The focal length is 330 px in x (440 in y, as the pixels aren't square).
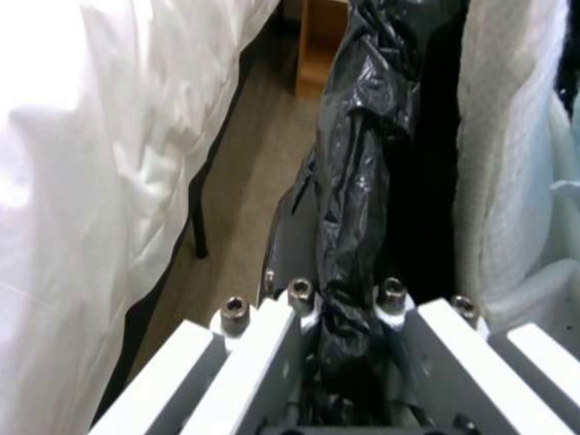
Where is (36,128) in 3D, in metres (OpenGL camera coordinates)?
(-0.143, 0.037, -0.185)

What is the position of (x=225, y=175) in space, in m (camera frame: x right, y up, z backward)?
(-0.184, 0.088, -0.925)

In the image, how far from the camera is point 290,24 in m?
1.42

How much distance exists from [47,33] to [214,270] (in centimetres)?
58.9

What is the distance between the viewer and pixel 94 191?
9.16 inches

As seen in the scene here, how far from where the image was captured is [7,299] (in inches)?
6.78

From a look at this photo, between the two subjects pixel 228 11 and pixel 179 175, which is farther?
pixel 228 11

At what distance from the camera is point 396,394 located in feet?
0.32

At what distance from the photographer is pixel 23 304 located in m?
0.18

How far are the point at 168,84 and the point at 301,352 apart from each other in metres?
0.28

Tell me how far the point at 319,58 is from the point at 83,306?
1.12 metres

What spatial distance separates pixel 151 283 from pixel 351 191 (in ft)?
0.97

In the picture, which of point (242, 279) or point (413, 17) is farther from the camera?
point (242, 279)

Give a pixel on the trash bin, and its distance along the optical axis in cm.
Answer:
(359,170), 10.3 cm

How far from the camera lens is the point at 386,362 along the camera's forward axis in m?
0.10

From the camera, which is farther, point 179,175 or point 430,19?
point 179,175

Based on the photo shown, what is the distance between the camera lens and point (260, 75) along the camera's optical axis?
122.2cm

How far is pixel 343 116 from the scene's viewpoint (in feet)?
0.36
